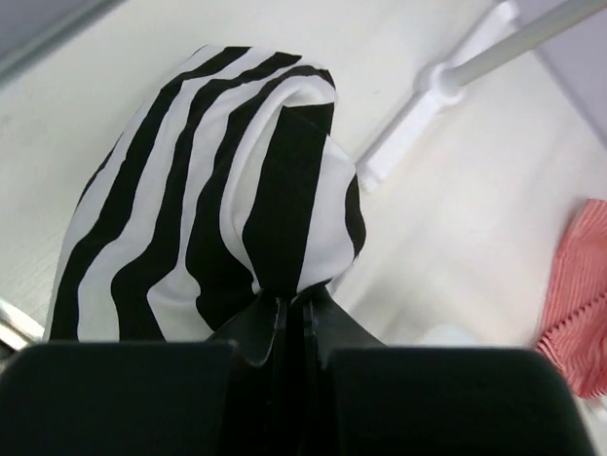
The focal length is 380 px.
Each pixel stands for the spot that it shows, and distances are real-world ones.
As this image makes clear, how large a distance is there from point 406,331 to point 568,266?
0.969 feet

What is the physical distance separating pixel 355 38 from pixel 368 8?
5.0 cm

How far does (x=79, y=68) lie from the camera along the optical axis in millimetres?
351

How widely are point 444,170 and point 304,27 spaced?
0.810ft

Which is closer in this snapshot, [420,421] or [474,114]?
[420,421]

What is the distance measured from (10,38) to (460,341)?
1.643 feet

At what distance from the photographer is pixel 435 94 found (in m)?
0.469

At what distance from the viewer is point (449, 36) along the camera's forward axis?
1.705ft

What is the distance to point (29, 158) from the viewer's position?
33.0 cm

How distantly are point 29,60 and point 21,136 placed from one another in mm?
73

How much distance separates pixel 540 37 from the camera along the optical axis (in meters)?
0.362

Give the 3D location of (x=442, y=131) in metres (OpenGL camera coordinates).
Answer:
(0.183, 0.128, -0.498)

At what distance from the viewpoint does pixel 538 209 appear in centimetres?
54.9

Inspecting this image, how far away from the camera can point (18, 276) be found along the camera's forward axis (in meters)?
0.319

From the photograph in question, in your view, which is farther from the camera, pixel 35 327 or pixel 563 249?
pixel 563 249

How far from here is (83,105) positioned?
34.9 cm

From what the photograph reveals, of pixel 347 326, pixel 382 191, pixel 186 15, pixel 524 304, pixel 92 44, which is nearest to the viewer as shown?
pixel 347 326

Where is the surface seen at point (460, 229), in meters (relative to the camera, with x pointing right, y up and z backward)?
(0.204, -0.002, -0.493)

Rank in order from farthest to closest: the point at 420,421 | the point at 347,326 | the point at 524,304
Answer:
the point at 524,304
the point at 347,326
the point at 420,421

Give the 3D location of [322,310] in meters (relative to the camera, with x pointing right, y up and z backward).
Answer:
(0.005, -0.021, -0.099)

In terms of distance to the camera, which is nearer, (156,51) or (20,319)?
(20,319)

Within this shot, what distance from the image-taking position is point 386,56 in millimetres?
478

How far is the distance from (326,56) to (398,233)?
0.745 ft
